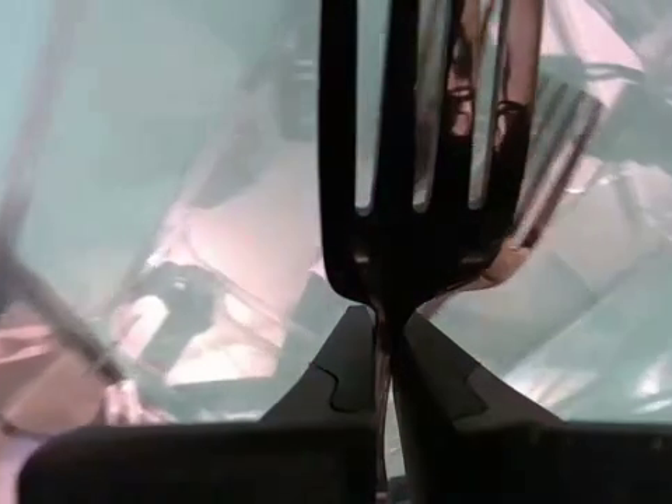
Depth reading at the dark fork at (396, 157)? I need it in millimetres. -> 81
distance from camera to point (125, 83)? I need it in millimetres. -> 155
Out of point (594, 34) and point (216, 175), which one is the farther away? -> point (216, 175)
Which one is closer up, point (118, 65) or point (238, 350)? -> point (118, 65)
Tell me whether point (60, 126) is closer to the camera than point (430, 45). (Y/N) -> N
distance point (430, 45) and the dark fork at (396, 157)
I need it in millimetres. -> 19
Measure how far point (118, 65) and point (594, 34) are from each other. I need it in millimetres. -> 148
